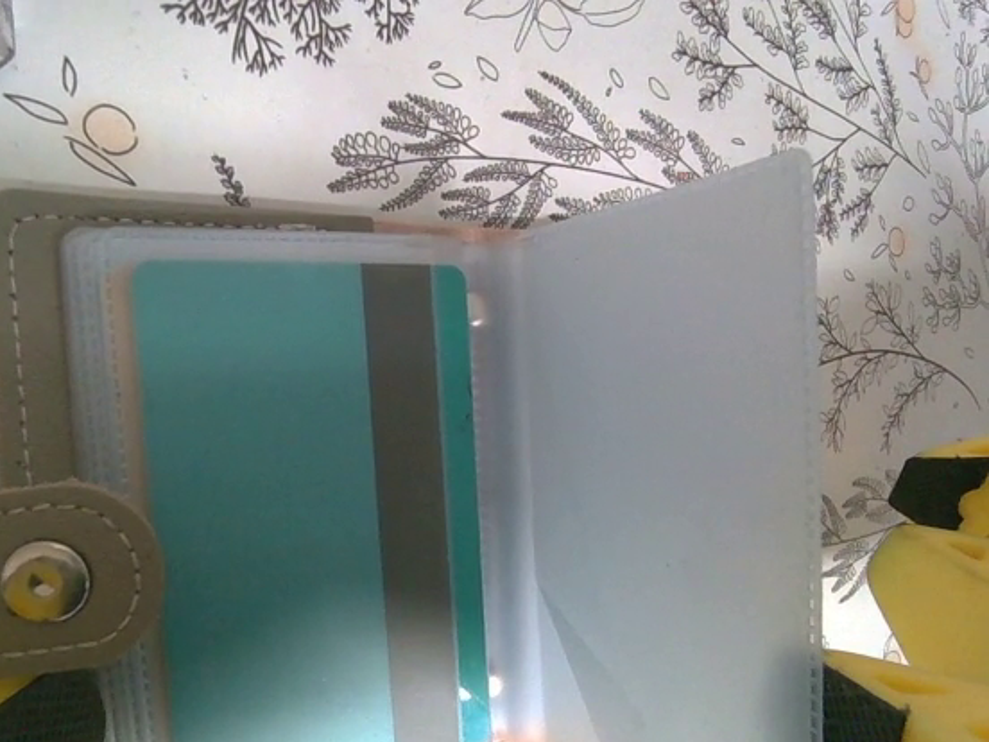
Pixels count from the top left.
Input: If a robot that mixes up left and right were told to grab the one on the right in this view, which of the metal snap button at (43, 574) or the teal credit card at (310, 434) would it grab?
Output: the metal snap button
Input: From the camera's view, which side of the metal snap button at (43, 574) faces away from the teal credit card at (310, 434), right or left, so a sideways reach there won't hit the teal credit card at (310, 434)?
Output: left
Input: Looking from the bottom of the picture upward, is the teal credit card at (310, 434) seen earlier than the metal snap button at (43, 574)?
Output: no
